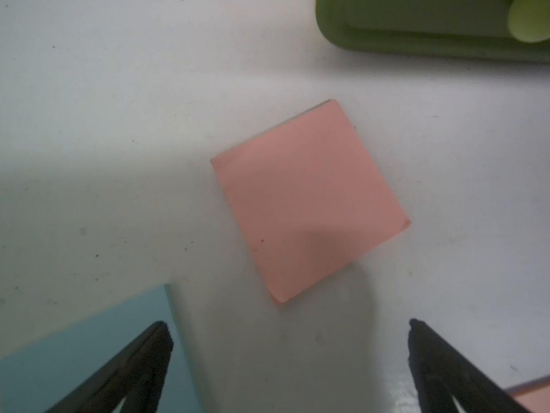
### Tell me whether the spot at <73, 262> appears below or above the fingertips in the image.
Above.

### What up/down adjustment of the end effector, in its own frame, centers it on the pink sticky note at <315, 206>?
Up 3.0 cm.

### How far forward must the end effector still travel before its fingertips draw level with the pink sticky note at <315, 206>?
4.6 cm.

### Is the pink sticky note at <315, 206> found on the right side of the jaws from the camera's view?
Yes.

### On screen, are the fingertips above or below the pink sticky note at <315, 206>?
Below.

